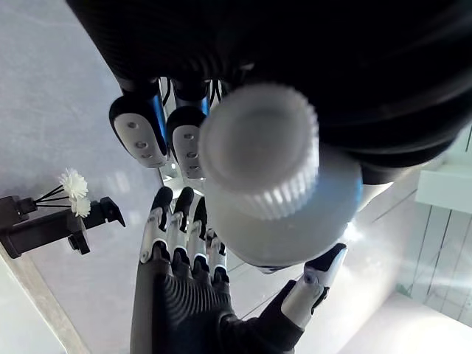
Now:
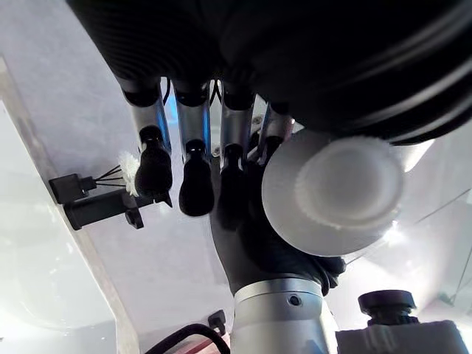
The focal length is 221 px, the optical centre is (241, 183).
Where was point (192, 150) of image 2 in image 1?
moved
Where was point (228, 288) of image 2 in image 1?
hidden
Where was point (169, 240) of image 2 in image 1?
[127, 259]
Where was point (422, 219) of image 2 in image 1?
[377, 219]
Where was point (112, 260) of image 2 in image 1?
[61, 287]
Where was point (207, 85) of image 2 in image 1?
on the gripper
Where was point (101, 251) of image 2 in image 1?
[48, 278]
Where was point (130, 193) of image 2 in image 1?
[77, 214]
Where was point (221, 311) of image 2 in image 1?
hidden
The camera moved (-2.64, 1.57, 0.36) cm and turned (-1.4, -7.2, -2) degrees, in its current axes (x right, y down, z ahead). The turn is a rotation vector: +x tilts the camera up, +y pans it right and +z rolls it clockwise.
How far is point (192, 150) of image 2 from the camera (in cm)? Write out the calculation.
Same point in image 1: it moved, so can't triangulate
Depth ≈ 11.7 cm
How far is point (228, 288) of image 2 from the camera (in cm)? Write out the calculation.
Same point in image 1: hidden, so can't triangulate
Depth ≈ 68.3 cm
